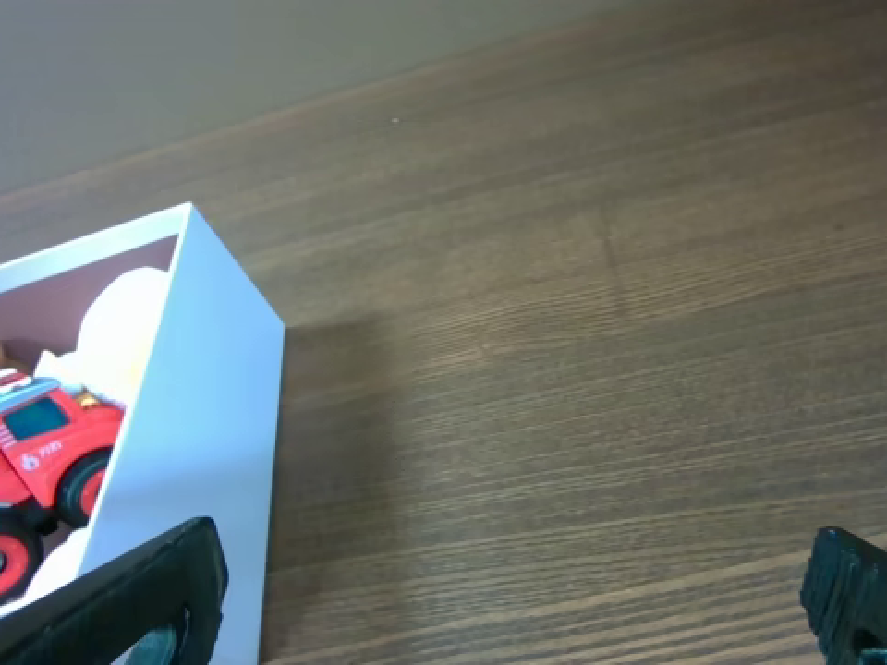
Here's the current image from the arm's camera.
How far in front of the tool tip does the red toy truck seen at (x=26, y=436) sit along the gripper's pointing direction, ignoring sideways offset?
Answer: 4.7in
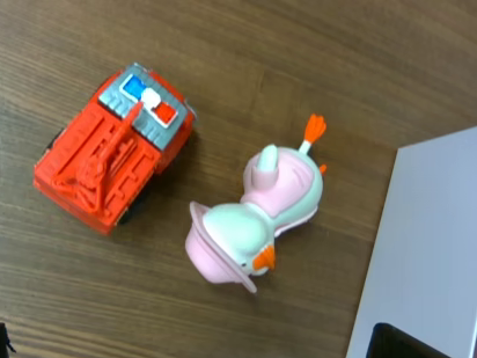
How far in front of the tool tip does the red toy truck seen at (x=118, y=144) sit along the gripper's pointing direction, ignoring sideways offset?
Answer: 4.1in
